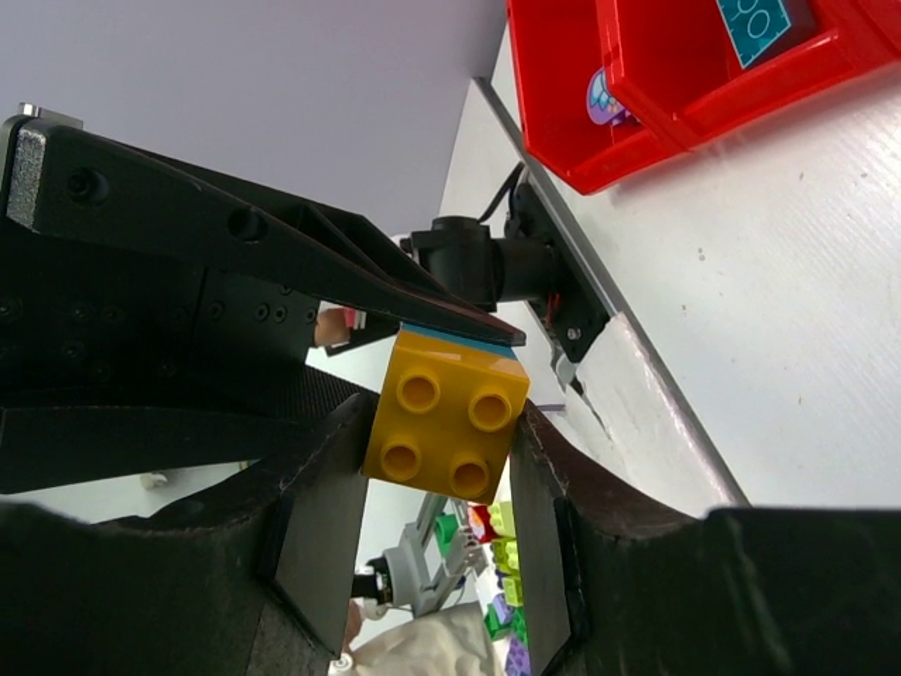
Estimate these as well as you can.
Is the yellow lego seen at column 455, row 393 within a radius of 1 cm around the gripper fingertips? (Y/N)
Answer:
N.
